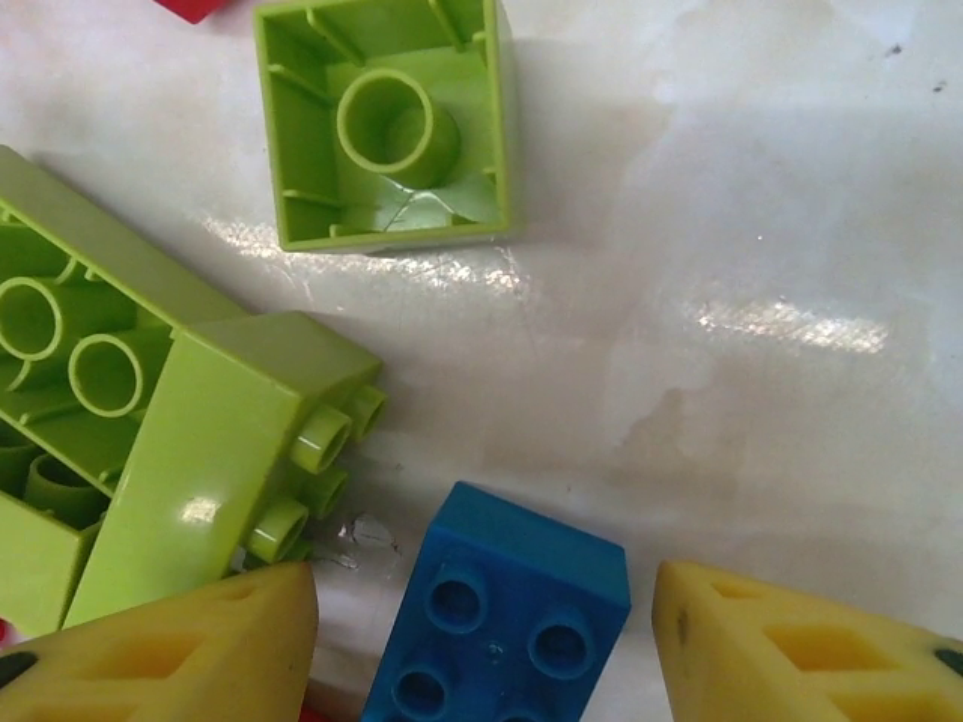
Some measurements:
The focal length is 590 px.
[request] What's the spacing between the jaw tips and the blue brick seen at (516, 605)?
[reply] 0.3 inches
